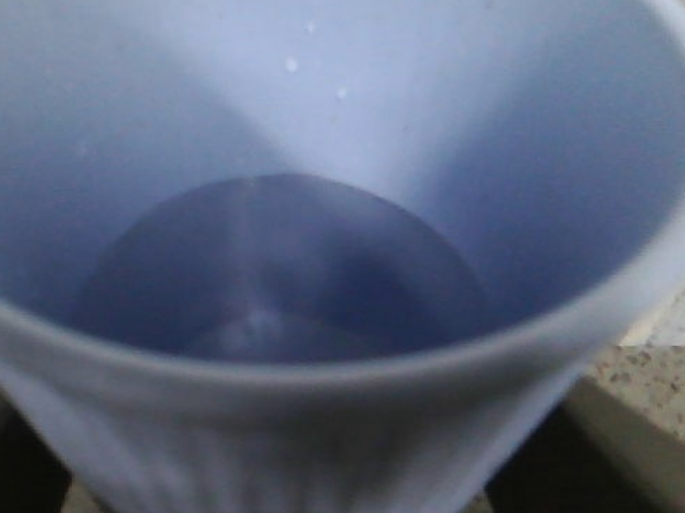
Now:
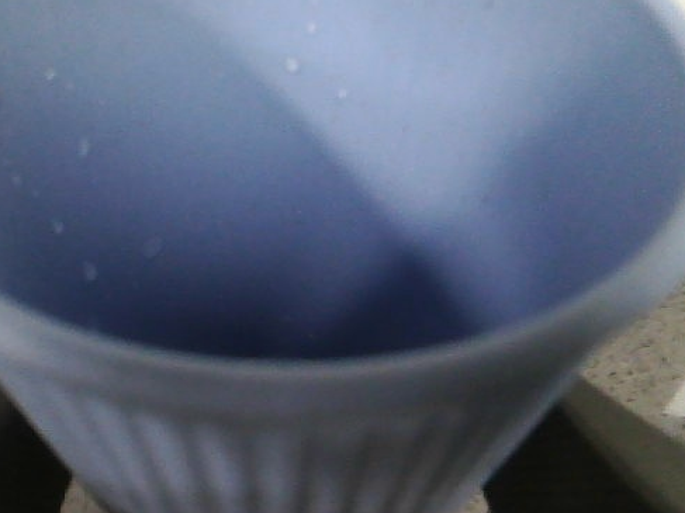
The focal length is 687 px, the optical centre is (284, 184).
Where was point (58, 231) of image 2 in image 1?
moved
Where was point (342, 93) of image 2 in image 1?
moved
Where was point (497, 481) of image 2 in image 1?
on the gripper
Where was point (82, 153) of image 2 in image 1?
moved
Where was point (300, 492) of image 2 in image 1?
on the gripper
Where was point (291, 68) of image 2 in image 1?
moved
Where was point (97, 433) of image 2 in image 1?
on the gripper
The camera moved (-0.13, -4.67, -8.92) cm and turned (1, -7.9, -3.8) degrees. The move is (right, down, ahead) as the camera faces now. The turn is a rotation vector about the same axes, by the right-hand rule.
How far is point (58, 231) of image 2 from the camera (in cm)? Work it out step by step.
Same point in image 1: it moved, so can't triangulate
Estimated depth ≈ 10.8 cm
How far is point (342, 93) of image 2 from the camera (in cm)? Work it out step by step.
Same point in image 1: it moved, so can't triangulate
Estimated depth ≈ 11.9 cm
